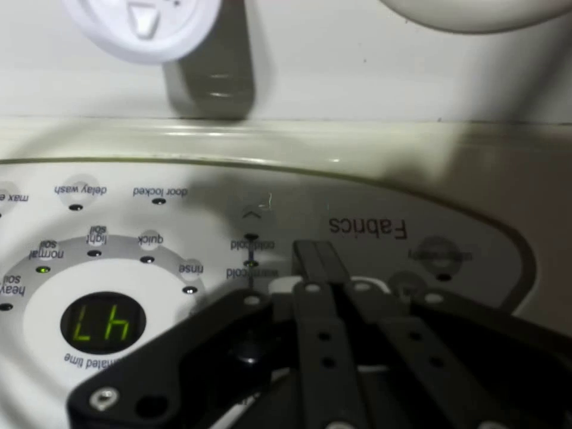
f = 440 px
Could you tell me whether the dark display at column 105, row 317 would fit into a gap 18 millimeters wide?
nope
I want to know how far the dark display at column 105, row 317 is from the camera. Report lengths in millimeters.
176 millimeters
